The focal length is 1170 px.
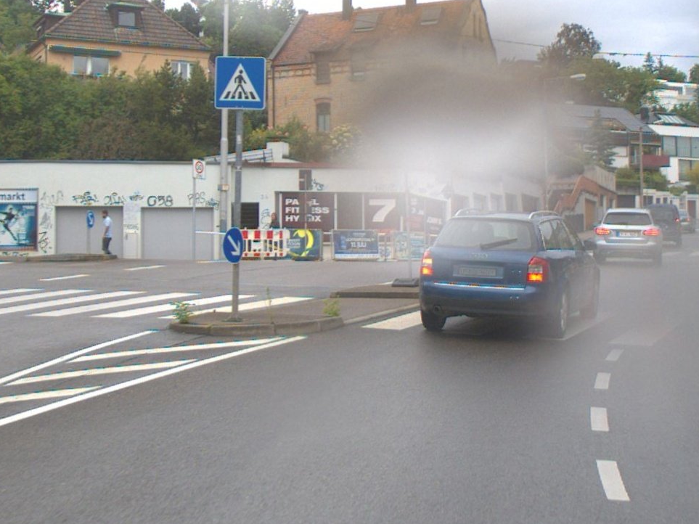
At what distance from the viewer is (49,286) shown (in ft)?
69.0

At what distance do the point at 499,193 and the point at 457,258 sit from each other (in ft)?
149

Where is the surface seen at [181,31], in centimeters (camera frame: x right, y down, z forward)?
(-914, -1193, 6306)

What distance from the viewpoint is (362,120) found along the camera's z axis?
7040 centimetres

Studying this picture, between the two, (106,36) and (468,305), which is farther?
(106,36)

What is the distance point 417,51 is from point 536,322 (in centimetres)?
5723

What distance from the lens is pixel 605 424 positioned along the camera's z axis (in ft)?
28.1

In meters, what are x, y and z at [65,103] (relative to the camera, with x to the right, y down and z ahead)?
(-11.64, -6.21, 47.69)

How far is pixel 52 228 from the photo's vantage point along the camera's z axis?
41687mm

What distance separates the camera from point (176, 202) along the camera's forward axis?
41.9 meters

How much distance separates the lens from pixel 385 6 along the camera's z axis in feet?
248

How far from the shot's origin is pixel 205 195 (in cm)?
4203

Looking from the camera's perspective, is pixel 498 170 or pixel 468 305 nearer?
pixel 468 305

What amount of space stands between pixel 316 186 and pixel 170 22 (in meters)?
23.4

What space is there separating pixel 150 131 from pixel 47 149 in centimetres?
468

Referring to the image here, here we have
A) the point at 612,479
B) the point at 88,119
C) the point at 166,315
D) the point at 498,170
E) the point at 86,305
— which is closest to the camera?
the point at 612,479

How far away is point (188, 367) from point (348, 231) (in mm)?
27586

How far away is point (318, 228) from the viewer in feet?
144

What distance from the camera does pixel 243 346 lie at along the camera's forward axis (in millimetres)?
12540

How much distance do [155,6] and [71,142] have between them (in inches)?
737

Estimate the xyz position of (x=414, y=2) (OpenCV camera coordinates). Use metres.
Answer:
(4.10, -15.71, 73.93)

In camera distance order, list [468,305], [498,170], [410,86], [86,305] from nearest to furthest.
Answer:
[468,305] → [86,305] → [498,170] → [410,86]

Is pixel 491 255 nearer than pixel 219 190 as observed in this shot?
Yes
